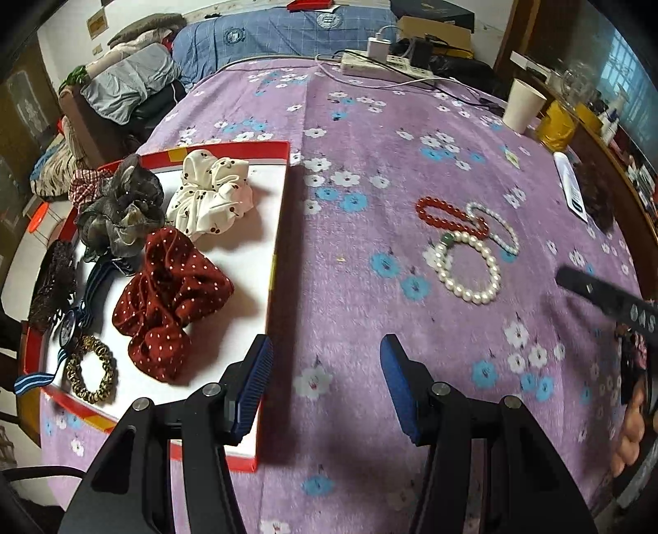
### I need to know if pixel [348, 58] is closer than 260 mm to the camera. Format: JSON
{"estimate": false}

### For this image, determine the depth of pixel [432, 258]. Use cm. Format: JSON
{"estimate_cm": 19.9}

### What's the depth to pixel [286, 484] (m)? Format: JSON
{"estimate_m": 0.121}

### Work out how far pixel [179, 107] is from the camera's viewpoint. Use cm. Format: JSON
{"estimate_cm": 31.1}

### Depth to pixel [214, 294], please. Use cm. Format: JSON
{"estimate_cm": 14.4}

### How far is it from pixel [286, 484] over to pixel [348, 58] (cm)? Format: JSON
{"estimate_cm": 61.0}

